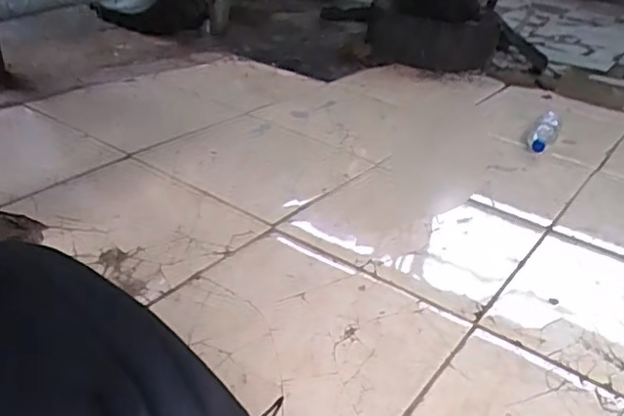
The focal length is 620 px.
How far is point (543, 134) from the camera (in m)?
1.579
